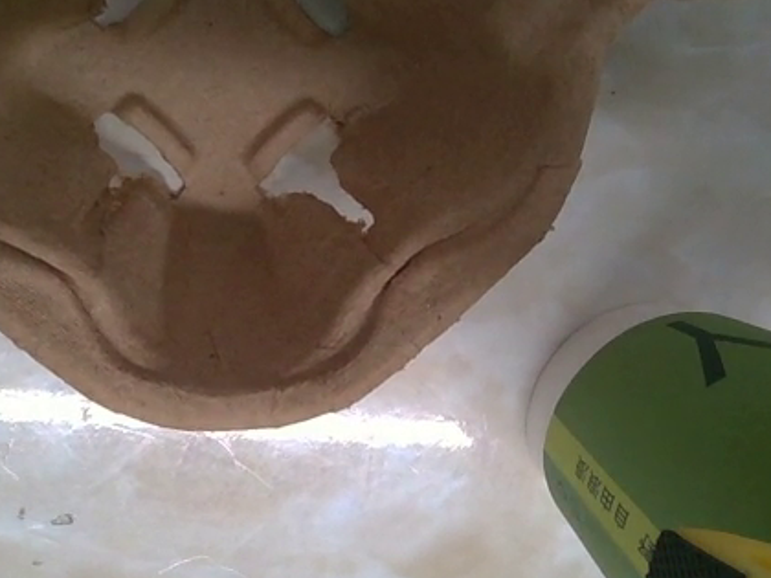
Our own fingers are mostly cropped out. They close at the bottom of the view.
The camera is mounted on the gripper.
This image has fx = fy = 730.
To line up on the brown pulp cup carrier seen at (208, 125), the camera view shows the gripper should go up.
From the hand's current position, the brown pulp cup carrier seen at (208, 125) is to the left.
Depth-wise, along the approach, the brown pulp cup carrier seen at (208, 125) lies in front of the fingers by 8.1 cm.
